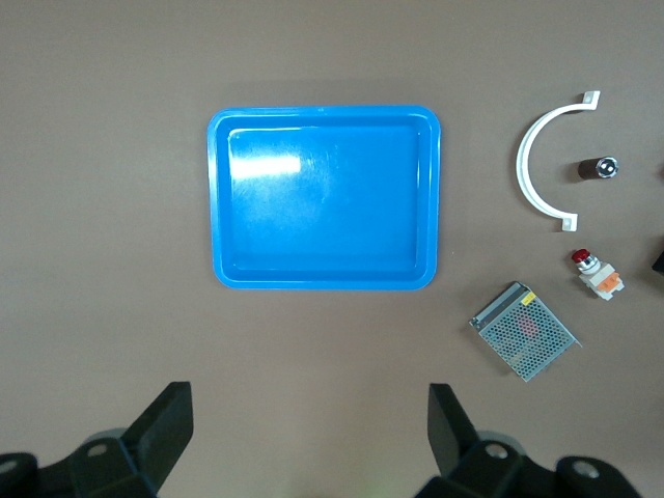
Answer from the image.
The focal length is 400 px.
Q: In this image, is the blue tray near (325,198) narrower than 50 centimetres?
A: Yes.
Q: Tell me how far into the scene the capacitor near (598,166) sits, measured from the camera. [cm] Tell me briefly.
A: Looking through the camera, the capacitor near (598,166) is about 54.6 centimetres away.
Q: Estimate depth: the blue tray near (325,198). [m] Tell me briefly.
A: The distance between the lens and the blue tray near (325,198) is 0.610 metres.
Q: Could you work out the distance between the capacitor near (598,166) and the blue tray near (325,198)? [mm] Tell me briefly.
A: The estimated distance from the blue tray near (325,198) to the capacitor near (598,166) is 383 millimetres.
